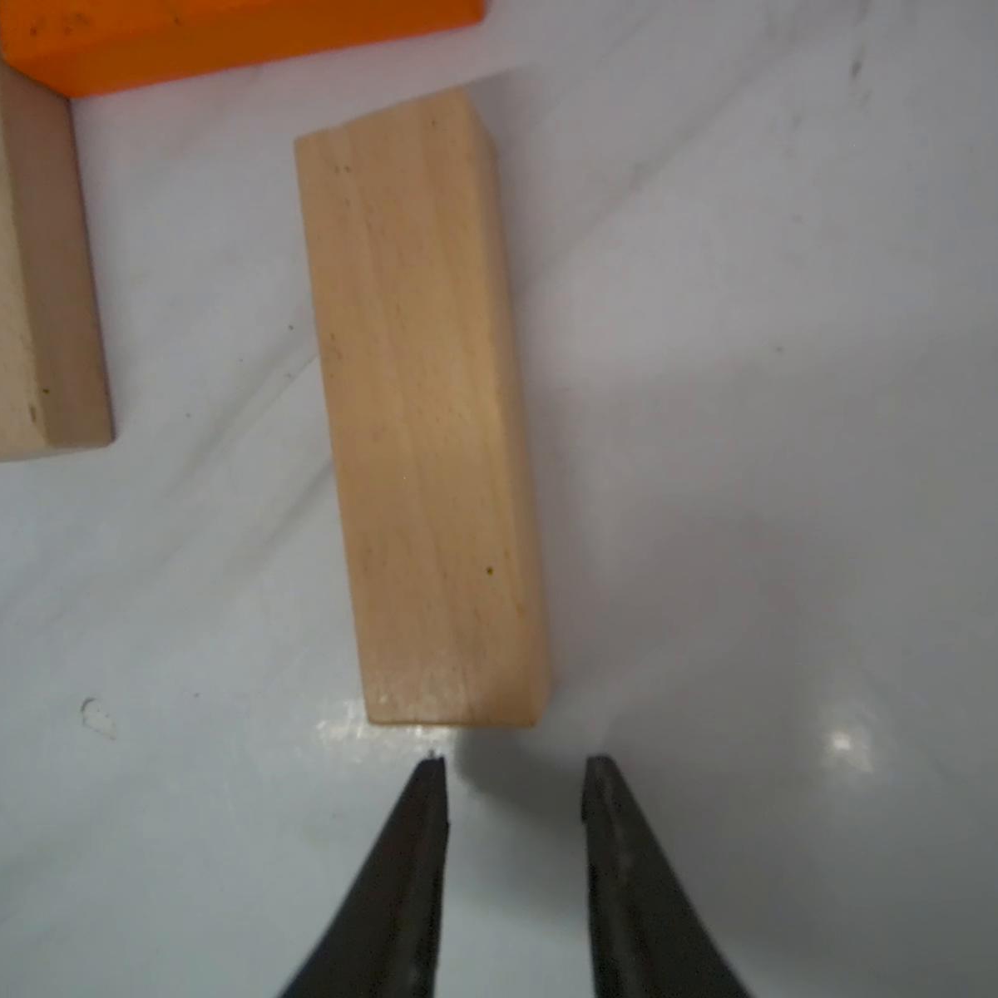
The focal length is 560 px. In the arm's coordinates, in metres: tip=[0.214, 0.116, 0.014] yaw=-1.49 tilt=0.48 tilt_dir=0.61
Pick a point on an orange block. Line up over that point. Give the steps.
Orange block: pixel (93, 46)
Where the gripper would land: (523, 775)
Error right in the picture: about -0.075 m
Error up in the picture: about 0.121 m
Picture right, in the arm's axes = (cos(yaw), sin(yaw)) = (cos(-1.49), sin(-1.49)) = (0.081, -0.997)
Picture up, in the arm's axes = (-sin(yaw), cos(yaw)) = (0.997, 0.081)
Move = error right * picture right + error up * picture up = -0.075 * (0.081, -0.997) + 0.121 * (0.997, 0.081) = (0.115, 0.085) m
New position = tip + move = (0.214, 0.116) + (0.115, 0.085) = (0.329, 0.201) m
Distance to move = sqrt(0.115^2 + 0.085^2) = 0.143 m
Already lined up (within 0.02 m)? 0.143 >= 0.02, so no
